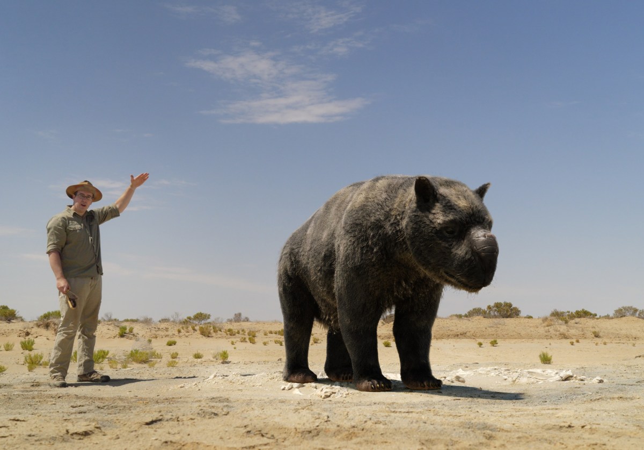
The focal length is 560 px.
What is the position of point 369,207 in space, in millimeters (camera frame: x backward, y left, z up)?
(-6953, -590, 220)

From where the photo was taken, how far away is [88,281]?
29.2 feet

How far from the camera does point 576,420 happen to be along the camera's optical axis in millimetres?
4828

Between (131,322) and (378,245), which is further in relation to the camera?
(131,322)

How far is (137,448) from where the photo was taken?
391 cm

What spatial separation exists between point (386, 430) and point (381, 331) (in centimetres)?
2094

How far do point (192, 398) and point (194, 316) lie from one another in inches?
1228

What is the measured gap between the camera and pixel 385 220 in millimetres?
6707

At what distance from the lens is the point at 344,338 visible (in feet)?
22.9

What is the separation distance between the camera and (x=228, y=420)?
467cm

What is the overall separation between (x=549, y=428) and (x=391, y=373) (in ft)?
15.8

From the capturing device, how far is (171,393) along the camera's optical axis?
24.4 feet

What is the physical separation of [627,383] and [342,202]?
15.5ft

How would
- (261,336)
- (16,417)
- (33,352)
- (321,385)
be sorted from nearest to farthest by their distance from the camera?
(16,417), (321,385), (33,352), (261,336)

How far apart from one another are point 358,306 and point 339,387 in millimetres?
1050

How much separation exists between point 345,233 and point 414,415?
261cm

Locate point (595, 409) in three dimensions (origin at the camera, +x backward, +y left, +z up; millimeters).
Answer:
(-5484, -2686, -1810)

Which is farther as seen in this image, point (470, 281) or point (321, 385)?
point (321, 385)

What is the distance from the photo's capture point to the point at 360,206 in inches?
277

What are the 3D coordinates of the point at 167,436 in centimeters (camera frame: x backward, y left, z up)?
(-419, 116, -158)

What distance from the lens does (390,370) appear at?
422 inches

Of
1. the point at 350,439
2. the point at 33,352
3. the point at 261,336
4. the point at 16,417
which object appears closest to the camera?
the point at 350,439
